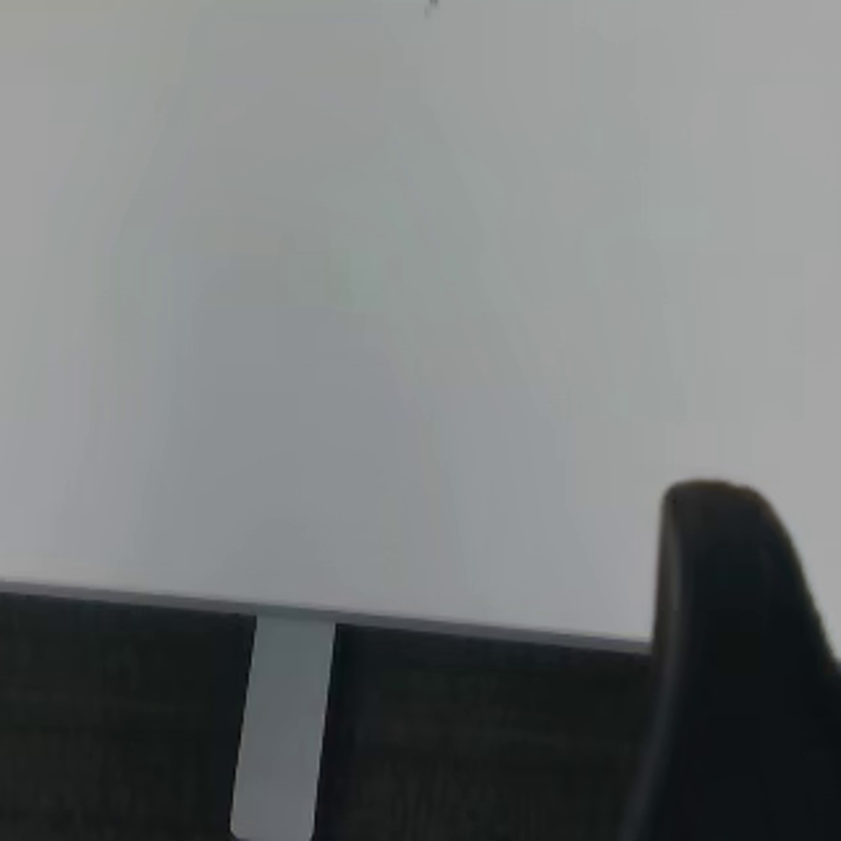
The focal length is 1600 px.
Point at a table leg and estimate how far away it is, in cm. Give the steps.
Position in the image: (273, 800)
Edge pixels: (246, 726), (324, 735)
Span in pixels = √((324 − 246)² + (735 − 726)²) = 79 px
Actual span ≈ 6.6 cm
Depth = focal length × actual span / span in pixels = 1600 × 6.6 / 79 = 133.7 cm
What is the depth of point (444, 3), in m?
0.573
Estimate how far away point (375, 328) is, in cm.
51.9
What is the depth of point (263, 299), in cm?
52.5
